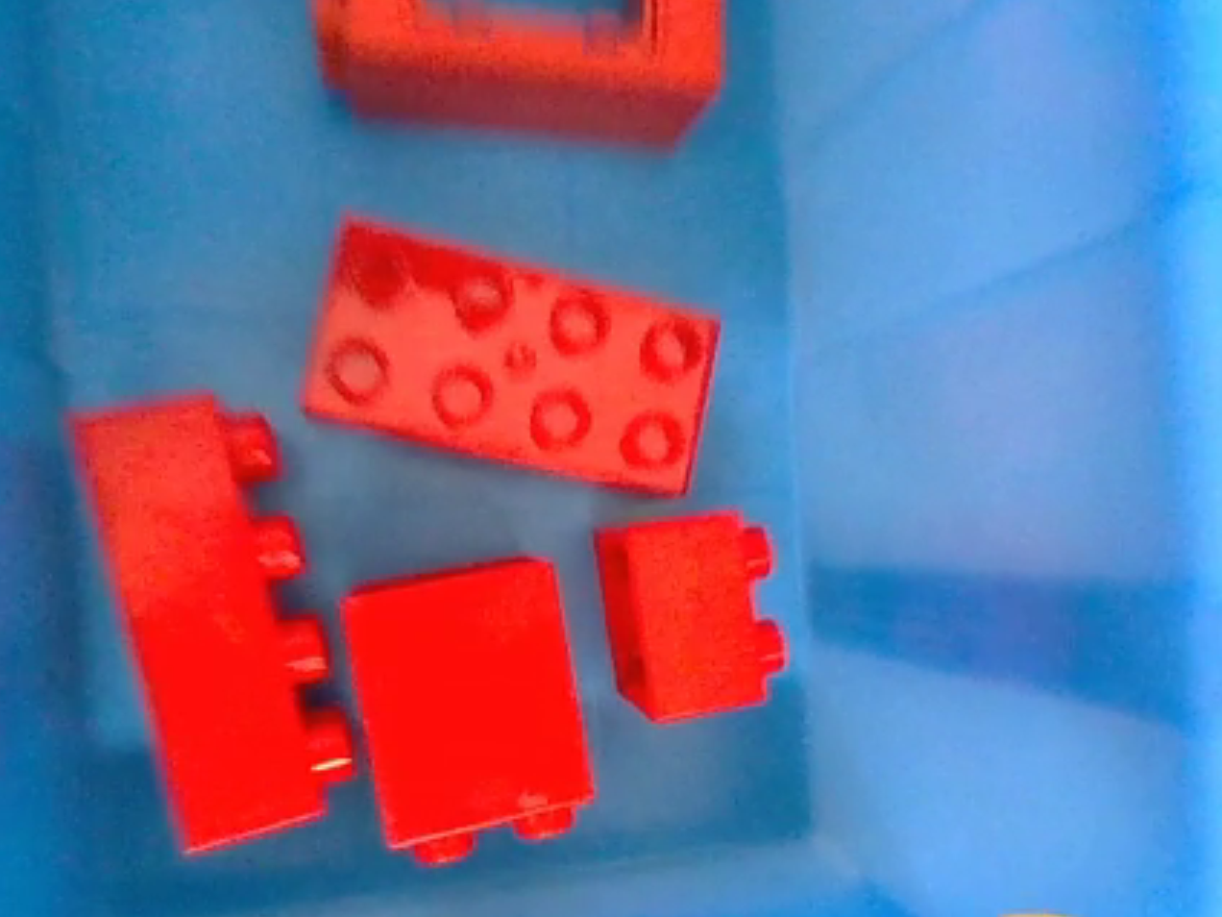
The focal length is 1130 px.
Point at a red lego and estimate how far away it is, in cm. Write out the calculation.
Position in the image: (462, 350)
Opposite edges: (323, 315), (700, 409)
Size in the image = √((700 − 323)² + (409 − 315)²) = 389 px
Physical size ≈ 6.2 cm
Depth = focal length × physical size ÷ size in the image = 1130 × 6.2 ÷ 389 = 18.0 cm
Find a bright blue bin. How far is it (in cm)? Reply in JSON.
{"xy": [961, 206], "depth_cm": 15.3}
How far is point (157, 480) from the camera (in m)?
0.157
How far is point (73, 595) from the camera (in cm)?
17.9
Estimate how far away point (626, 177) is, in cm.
20.7
